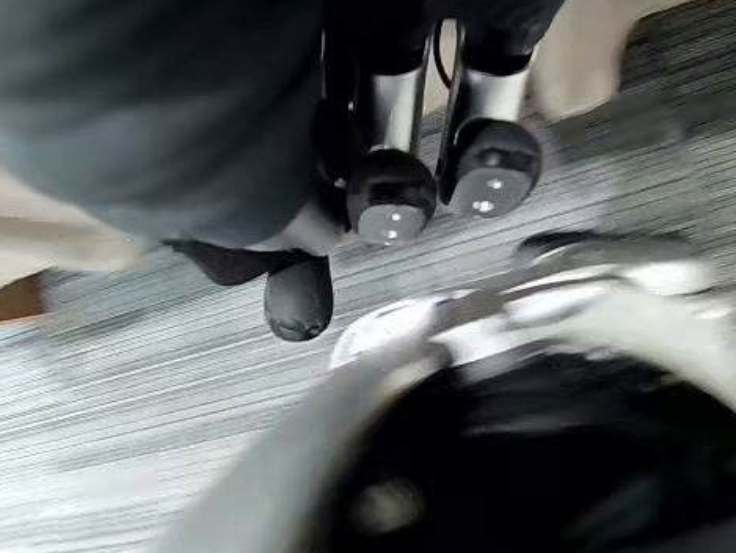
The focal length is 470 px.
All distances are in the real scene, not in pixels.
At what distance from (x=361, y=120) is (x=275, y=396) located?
624 mm

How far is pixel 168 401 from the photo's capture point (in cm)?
72.1

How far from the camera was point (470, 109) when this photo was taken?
9.4 cm

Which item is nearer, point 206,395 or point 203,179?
point 203,179

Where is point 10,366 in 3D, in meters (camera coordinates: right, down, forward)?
(-0.630, 0.159, 0.803)

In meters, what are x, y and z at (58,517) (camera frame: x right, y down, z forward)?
(-0.532, 0.415, 0.780)

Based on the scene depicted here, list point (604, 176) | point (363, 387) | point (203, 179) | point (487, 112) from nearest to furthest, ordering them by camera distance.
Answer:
1. point (203, 179)
2. point (487, 112)
3. point (363, 387)
4. point (604, 176)

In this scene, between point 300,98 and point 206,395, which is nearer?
point 300,98

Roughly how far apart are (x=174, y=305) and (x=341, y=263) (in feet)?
0.902

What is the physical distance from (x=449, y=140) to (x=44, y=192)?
0.240ft

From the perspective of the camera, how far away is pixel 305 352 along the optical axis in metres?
0.662

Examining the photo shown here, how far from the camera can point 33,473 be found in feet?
2.600

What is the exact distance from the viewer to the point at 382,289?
0.632m

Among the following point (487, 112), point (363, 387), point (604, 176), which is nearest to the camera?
point (487, 112)

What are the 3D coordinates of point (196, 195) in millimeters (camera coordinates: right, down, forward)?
(-24, -11, 66)

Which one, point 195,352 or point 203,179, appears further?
point 195,352

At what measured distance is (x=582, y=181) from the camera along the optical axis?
0.557 m

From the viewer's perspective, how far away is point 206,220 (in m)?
0.073

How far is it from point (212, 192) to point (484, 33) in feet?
0.175

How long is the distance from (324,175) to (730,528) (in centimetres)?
13.6

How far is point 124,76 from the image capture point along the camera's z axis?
48 mm

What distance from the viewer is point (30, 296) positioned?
764 mm

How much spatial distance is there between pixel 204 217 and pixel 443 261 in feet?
1.809
